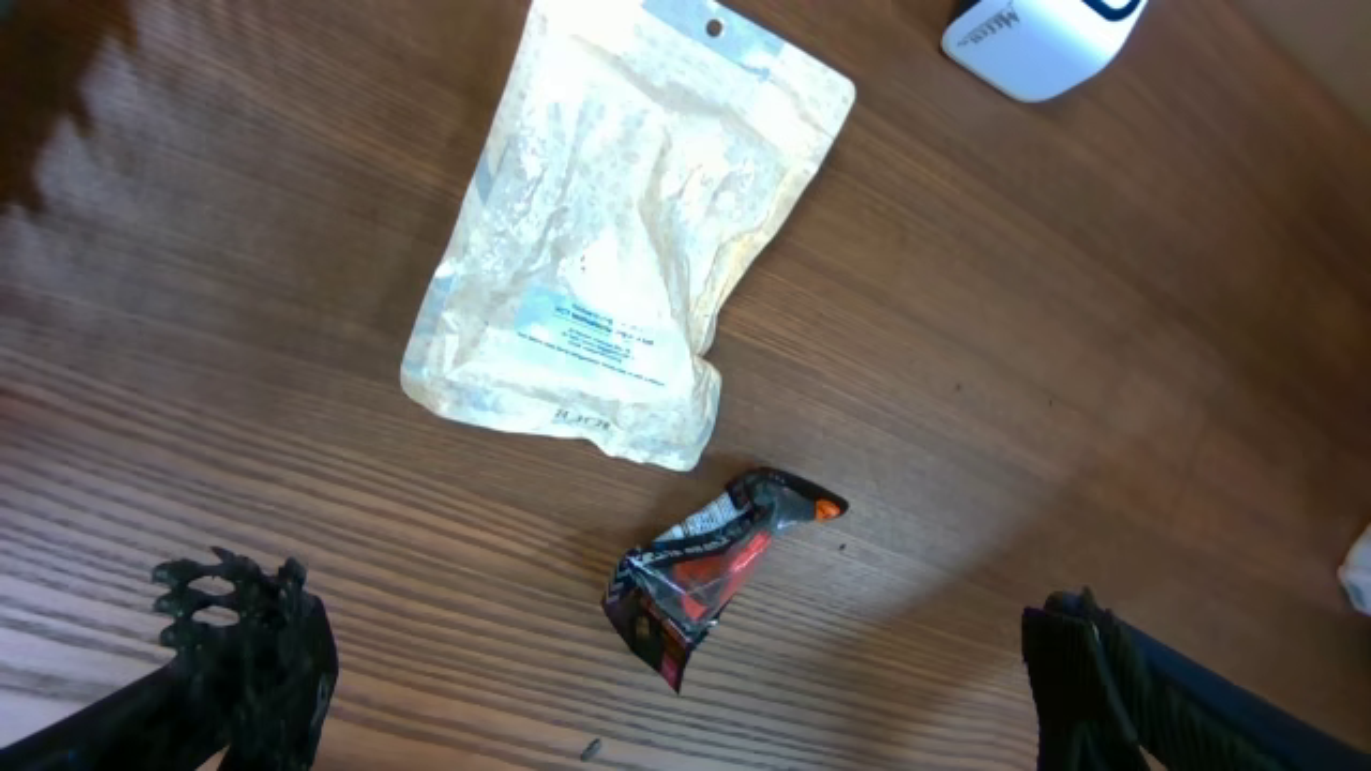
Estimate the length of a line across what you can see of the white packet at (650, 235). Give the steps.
Actual span ≈ 13.4 cm
Opposite edges: (475, 171), (745, 270)
Span in pixels = √((745 − 475)² + (270 − 171)²) = 288 px
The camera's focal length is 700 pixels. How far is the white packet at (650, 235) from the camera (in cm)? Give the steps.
Distance from the camera = focal length × actual span / span in pixels = 700 × 13.4 / 288 = 32.6 cm
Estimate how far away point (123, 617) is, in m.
0.28
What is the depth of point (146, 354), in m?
0.28
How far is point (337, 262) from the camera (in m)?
0.30
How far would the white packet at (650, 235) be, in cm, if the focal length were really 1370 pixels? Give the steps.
Distance from the camera = focal length × actual span / span in pixels = 1370 × 13.4 / 288 = 63.7 cm
